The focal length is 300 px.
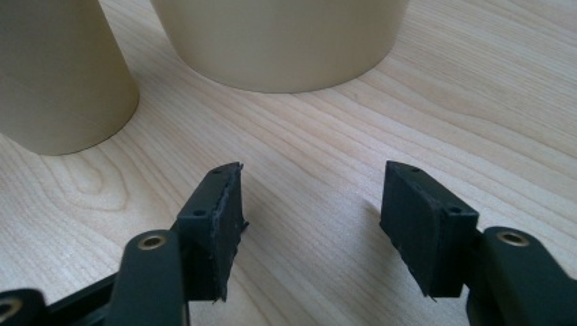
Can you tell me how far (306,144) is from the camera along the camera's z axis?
0.127m

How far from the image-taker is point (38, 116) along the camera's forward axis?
0.104 m

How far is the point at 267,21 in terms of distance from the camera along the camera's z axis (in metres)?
0.112

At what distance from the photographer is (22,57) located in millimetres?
87

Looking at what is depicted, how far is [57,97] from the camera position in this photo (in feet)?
0.335

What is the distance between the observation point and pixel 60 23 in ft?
0.294

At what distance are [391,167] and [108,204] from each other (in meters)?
0.103

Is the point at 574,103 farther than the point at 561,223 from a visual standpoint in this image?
Yes

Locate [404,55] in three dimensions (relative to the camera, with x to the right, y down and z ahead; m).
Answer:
(0.062, -0.058, 0.158)

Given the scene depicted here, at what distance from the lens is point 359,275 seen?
3.90 inches

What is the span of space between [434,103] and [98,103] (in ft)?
0.478

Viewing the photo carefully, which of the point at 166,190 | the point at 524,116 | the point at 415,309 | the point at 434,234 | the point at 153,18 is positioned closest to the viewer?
the point at 434,234

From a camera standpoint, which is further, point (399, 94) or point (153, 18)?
point (153, 18)

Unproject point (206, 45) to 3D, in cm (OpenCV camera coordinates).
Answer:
(-3.6, -5.2, 13.1)

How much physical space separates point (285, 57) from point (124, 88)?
70mm

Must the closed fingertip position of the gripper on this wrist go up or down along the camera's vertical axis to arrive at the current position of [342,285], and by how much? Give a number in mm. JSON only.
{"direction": "down", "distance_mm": 34}

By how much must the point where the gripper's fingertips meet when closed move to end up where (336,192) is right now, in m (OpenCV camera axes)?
(0.010, 0.005, 0.003)

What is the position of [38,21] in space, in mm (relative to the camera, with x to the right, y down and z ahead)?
(-71, -41, 84)

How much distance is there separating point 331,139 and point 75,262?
106mm

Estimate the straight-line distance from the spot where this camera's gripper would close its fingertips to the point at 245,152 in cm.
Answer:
3.1

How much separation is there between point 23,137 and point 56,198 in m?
0.027

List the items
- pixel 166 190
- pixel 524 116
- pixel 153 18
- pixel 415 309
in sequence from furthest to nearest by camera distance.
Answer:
pixel 153 18 → pixel 524 116 → pixel 166 190 → pixel 415 309

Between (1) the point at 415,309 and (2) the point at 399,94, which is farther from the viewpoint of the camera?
(2) the point at 399,94

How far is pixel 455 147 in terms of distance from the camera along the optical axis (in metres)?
0.126

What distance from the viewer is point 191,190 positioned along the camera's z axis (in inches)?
4.54

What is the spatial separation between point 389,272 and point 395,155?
0.048 meters

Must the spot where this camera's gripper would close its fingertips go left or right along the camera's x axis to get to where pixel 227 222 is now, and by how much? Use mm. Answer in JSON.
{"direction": "left", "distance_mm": 24}
